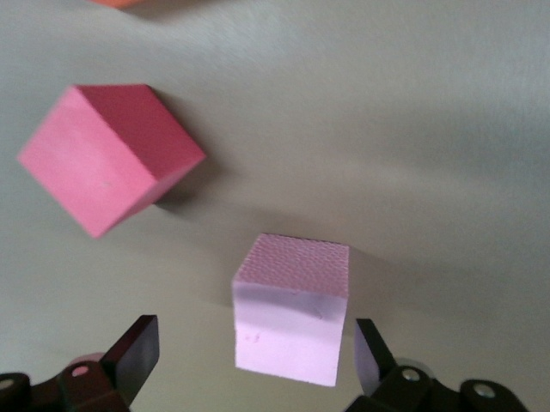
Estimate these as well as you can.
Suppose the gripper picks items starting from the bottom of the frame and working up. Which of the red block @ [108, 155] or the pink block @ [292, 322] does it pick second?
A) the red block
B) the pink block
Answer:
A
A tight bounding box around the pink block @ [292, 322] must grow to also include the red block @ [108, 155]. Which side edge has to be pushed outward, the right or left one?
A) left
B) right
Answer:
A
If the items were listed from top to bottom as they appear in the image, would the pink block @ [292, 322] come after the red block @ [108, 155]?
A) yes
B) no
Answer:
A
